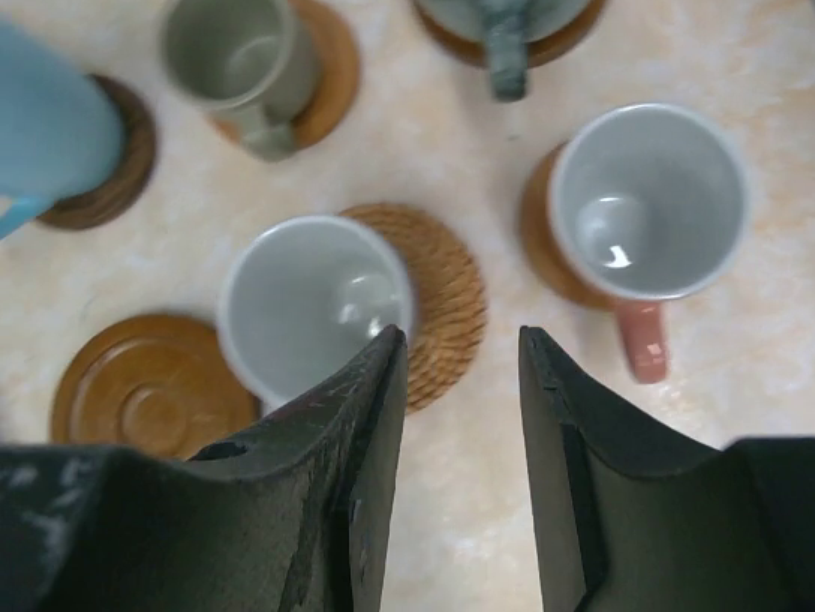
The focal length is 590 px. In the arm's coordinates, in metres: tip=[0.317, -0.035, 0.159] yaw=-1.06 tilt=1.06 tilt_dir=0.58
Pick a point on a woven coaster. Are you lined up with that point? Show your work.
Woven coaster: pixel (451, 293)
Where the gripper would land, going straight down: (503, 351)
Gap right in the picture ≈ -0.025 m
Gap up in the picture ≈ 0.028 m
Picture right, in the arm's axes = (cos(yaw), sin(yaw)) = (cos(-1.06), sin(-1.06)) = (0.489, -0.872)
Picture up, in the arm's axes = (-sin(yaw), cos(yaw)) = (0.872, 0.489)
Move = gap right * picture right + gap up * picture up = -0.025 * (0.489, -0.872) + 0.028 * (0.872, 0.489) = (0.012, 0.035) m
Goal = tip + move = (0.317, -0.035) + (0.012, 0.035) = (0.329, 0.000) m
Length of the move = sqrt(0.012^2 + 0.035^2) = 0.037 m
Lined up (within 0.02 m)? 0.037 >= 0.02, so no
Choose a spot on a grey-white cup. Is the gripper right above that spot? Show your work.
Grey-white cup: pixel (237, 56)
Where the gripper would land, going straight down: (503, 351)
Gap right in the picture ≈ -0.137 m
Gap up in the picture ≈ 0.152 m
Picture right, in the arm's axes = (cos(yaw), sin(yaw)) = (cos(-1.06), sin(-1.06)) = (0.489, -0.872)
Picture up, in the arm's axes = (-sin(yaw), cos(yaw)) = (0.872, 0.489)
Move = gap right * picture right + gap up * picture up = -0.137 * (0.489, -0.872) + 0.152 * (0.872, 0.489) = (0.066, 0.194) m
Goal = tip + move = (0.317, -0.035) + (0.066, 0.194) = (0.383, 0.159) m
Length of the move = sqrt(0.066^2 + 0.194^2) = 0.205 m
Lined up (within 0.02 m)? 0.205 >= 0.02, so no
